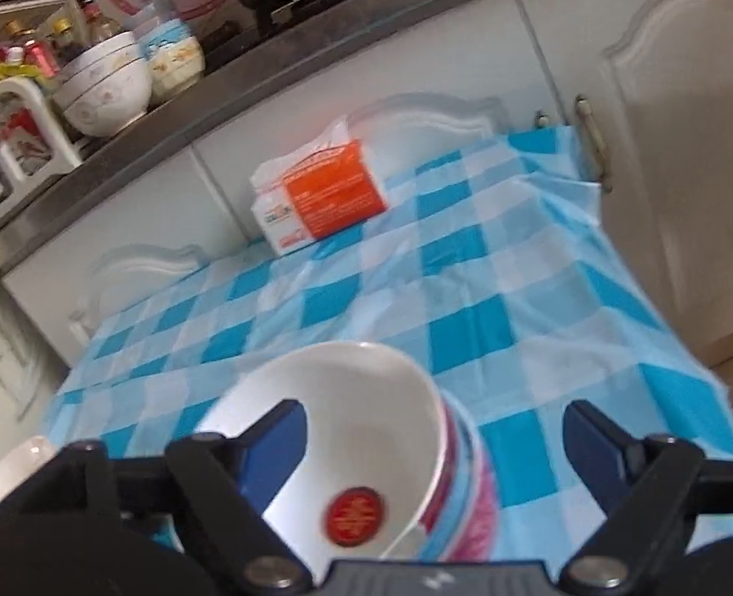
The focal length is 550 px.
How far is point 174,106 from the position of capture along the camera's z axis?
0.57m

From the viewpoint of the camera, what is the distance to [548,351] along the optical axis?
29.9cm

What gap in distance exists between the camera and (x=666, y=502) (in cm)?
6.6

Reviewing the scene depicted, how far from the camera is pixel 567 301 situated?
32.3cm

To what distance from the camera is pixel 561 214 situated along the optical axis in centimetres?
42.3

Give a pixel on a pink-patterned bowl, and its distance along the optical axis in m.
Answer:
(468,491), 0.174 m

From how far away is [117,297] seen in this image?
0.73m

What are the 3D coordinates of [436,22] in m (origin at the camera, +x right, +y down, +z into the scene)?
(0.068, -0.295, 0.539)

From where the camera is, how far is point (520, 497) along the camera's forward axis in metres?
0.23

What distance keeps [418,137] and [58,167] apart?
0.46 metres

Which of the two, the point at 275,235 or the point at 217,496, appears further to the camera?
the point at 275,235

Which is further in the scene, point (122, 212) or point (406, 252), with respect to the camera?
point (122, 212)

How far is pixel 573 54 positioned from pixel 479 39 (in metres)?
0.11

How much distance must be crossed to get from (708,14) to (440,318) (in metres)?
0.52

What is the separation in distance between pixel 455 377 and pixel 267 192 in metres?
0.32

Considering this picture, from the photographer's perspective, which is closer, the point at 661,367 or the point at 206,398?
the point at 661,367

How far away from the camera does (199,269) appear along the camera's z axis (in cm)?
70.3

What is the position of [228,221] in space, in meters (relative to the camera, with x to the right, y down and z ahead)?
(-0.172, -0.093, 0.669)
